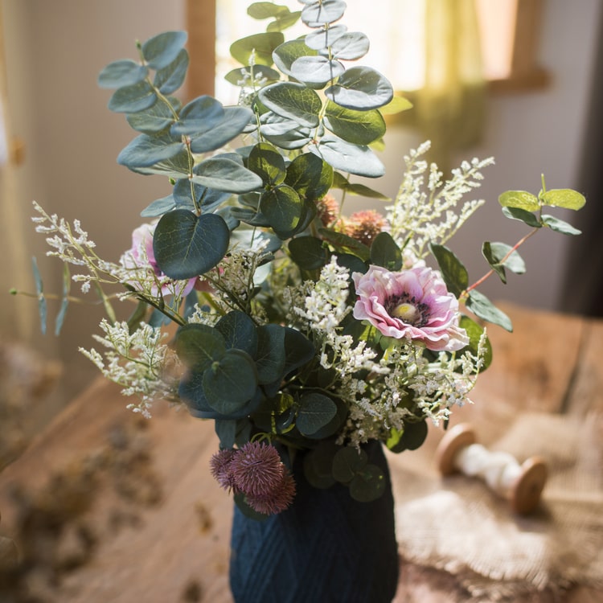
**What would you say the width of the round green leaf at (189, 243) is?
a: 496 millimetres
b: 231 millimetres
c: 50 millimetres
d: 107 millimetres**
c

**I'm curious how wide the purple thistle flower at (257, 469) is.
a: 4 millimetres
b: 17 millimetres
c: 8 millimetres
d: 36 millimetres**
d

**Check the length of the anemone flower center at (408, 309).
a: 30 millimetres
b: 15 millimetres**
a

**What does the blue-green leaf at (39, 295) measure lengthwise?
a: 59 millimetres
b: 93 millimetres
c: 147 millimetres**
a

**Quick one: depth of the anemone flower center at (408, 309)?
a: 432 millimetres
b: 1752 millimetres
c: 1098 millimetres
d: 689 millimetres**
d

